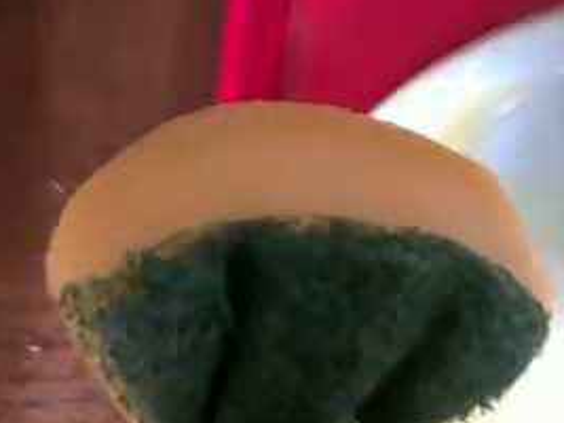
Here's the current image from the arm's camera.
**Question:** How far from the camera would you say pixel <322, 358> is? Roughly is fine.
**Answer:** 3 in

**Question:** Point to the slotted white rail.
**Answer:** can't see any slotted white rail

**Question:** Estimate depth: pixel <541, 174>. Roughly is fine.
**Answer:** 7 in

**Question:** Does the photo show a sponge?
**Answer:** yes

